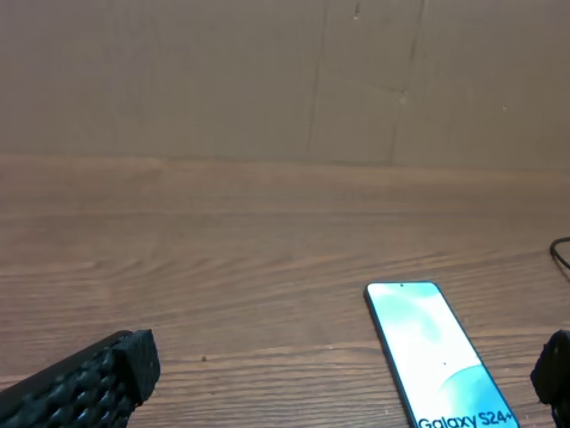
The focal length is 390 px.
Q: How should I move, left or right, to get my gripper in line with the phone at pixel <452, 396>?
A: Right
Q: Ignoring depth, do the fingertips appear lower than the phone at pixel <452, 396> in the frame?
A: No
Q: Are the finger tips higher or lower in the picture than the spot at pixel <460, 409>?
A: Higher
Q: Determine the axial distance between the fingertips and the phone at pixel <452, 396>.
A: 4.8 in
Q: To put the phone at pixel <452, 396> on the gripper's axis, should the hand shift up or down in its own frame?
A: Down
